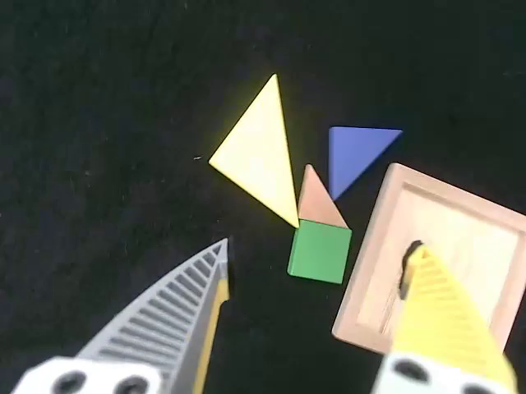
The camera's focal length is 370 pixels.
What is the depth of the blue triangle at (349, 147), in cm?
23.3
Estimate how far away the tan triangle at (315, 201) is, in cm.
23.6
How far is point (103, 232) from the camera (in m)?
0.22
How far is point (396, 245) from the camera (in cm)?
24.5
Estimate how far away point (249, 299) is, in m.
0.23
